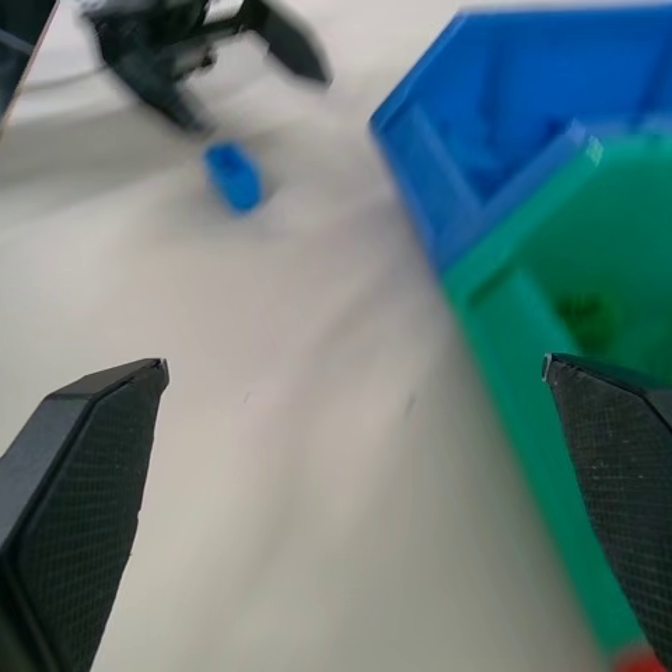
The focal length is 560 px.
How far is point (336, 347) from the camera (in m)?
0.23
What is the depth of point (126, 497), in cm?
8.0
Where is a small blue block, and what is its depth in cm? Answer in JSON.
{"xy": [233, 168], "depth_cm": 26.9}
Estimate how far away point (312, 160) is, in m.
0.32
